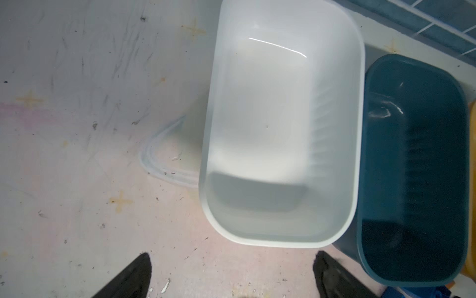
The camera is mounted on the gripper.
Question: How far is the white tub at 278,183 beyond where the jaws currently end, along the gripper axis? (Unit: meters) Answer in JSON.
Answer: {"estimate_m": 0.128}

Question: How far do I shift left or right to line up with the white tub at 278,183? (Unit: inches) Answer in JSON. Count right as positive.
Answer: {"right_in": 2.6}

